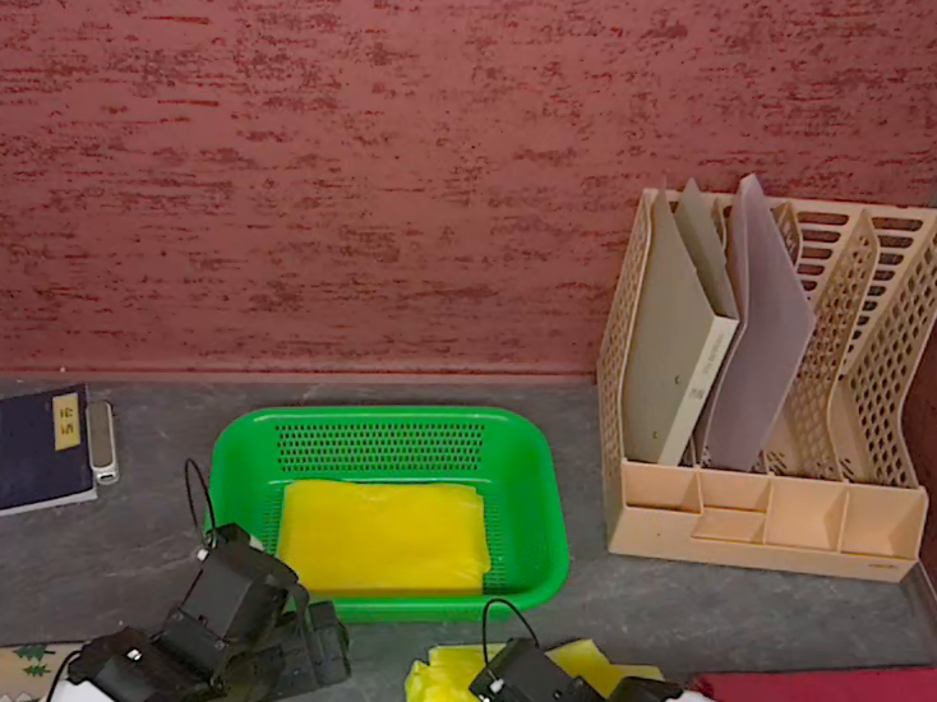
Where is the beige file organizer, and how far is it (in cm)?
(761, 379), 102.2 cm
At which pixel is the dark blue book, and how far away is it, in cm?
(35, 455), 113.5 cm
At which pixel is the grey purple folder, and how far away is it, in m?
(779, 306), 0.951 m
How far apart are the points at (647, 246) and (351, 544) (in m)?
0.463
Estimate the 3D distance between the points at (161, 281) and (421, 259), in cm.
32.2
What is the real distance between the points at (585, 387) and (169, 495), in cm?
56.1
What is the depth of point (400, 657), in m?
0.968
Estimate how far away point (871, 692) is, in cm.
90.7
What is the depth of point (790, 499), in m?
1.018
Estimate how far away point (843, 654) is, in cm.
99.0
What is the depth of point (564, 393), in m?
1.226
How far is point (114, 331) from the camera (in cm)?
121.6
